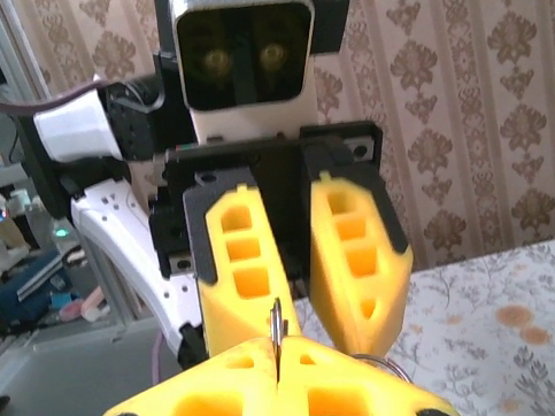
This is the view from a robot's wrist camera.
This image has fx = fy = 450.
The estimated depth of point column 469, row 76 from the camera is 65.3 centimeters.
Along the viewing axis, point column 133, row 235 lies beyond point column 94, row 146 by 9.0 centimeters.
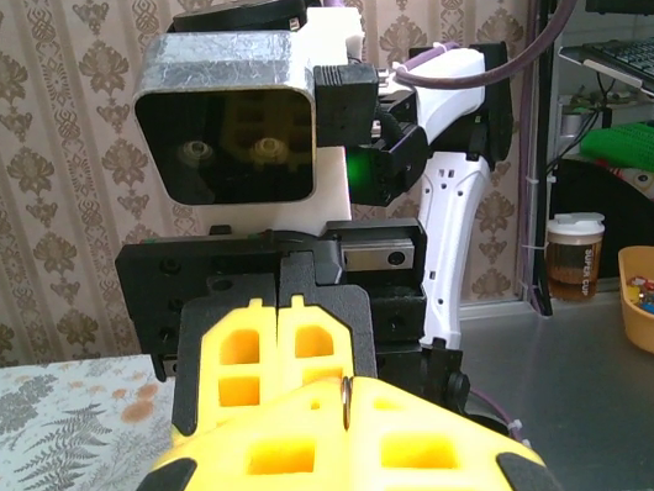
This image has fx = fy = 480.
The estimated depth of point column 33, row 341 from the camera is 82.8 centimeters.
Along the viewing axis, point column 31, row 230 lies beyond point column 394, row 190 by 47.5 centimeters.
